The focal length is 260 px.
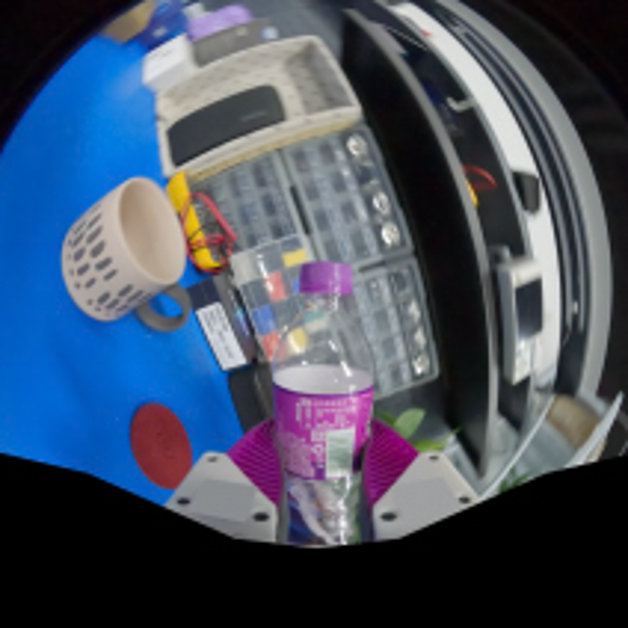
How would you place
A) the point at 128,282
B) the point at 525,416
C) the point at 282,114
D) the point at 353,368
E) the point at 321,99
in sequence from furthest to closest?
1. the point at 525,416
2. the point at 321,99
3. the point at 282,114
4. the point at 128,282
5. the point at 353,368

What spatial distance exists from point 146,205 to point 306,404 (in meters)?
0.208

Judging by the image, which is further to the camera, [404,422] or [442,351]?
[442,351]

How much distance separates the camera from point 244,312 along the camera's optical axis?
422mm

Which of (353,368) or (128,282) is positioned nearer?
(353,368)

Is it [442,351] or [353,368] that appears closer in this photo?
[353,368]

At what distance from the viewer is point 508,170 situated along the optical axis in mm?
374

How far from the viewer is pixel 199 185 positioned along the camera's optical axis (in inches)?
17.10

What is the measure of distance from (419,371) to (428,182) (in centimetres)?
39.4

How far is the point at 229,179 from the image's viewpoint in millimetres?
435

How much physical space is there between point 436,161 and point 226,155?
35.0 cm

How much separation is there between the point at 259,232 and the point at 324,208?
129mm

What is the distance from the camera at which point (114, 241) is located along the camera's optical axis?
0.390 ft

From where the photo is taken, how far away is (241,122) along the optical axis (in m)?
0.325

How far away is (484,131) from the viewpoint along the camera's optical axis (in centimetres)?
36.1

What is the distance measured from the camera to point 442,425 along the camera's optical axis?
30.64 inches

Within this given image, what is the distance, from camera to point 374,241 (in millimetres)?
463

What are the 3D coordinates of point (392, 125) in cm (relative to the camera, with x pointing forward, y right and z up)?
(42.6, 16.6, 40.3)

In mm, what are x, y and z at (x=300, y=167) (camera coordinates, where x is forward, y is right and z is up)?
(430, -26, 274)

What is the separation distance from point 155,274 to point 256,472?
0.188 metres

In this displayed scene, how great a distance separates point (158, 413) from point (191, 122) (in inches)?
17.94

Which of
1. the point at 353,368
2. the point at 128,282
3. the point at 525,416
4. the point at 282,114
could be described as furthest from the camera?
the point at 525,416

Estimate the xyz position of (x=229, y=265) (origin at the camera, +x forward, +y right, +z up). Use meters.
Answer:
(0.419, -0.143, 0.083)
